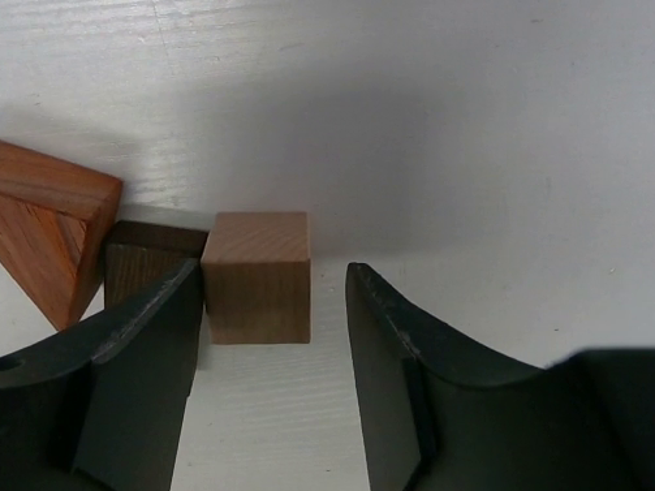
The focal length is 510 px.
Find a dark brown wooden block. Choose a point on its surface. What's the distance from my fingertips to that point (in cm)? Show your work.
Where the fingertips would meet: pixel (274, 272), depth ~ 14.9 cm
Dark brown wooden block: pixel (255, 257), depth ~ 13.9 cm
Forward = object depth - fingertip depth = 13.9 - 14.9 = -1.0 cm
Right of the fingertips ~ -0.5 cm
Down from the fingertips ~ -0.5 cm
Total distance = sqrt(forward**2 + right**2 + down**2) = sqrt((-1.0)**2 + (-0.5)**2 + (-0.5)**2) = 1.2 cm
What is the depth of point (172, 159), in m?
0.155
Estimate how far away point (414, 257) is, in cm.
17.0
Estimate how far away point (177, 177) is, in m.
0.157
